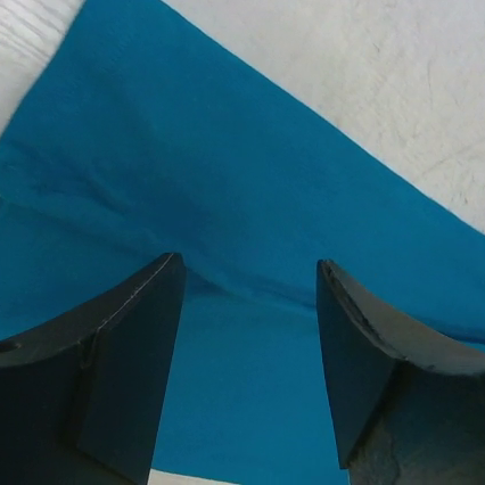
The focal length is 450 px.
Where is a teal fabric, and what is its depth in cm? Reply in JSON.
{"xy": [149, 144], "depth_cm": 20.4}
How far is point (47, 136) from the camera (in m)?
0.185
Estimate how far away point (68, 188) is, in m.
0.194
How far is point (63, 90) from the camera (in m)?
0.183
